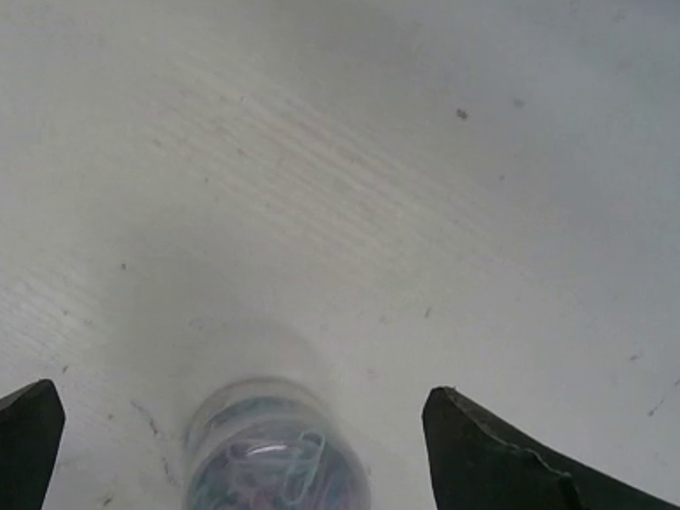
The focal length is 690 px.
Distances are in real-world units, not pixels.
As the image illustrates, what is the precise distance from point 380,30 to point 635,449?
0.646ft

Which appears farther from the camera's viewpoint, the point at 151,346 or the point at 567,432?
the point at 567,432

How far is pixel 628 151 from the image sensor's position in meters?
0.276

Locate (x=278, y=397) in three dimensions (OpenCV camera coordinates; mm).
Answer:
(-23, 54, 257)

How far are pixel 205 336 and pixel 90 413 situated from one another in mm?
52

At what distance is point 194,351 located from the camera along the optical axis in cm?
24.9

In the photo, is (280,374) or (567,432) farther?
(567,432)

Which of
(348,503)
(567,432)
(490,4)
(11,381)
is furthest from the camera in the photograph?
(567,432)

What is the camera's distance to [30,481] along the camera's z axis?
0.122 m

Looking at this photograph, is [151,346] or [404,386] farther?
[404,386]

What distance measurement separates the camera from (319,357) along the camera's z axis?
0.848 feet

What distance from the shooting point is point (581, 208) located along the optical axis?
275 mm

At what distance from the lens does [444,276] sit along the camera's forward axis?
0.873ft

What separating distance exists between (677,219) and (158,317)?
20.5 centimetres

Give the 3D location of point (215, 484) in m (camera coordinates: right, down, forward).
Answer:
(-0.039, 0.072, 0.206)

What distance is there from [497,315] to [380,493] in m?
0.084

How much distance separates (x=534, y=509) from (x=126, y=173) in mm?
191

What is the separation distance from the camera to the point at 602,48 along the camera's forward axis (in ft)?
0.887

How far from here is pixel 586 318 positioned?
27.9 cm

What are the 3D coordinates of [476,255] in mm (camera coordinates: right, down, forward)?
(51, 1, 268)

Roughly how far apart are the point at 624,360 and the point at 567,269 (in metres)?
0.046

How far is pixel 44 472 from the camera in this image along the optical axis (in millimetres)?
131

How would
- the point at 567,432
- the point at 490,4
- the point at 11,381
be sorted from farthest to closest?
1. the point at 567,432
2. the point at 490,4
3. the point at 11,381
